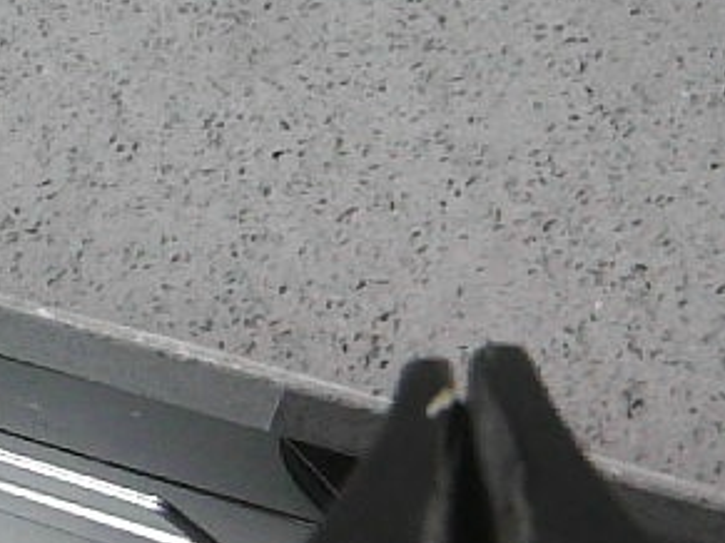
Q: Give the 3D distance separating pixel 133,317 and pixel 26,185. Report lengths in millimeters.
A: ~56 millimeters
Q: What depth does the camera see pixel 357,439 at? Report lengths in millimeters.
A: ~287 millimeters
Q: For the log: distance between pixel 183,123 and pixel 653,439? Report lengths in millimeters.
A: ~149 millimeters
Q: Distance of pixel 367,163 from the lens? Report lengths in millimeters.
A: ~301 millimeters
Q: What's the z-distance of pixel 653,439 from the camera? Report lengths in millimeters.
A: ~246 millimeters
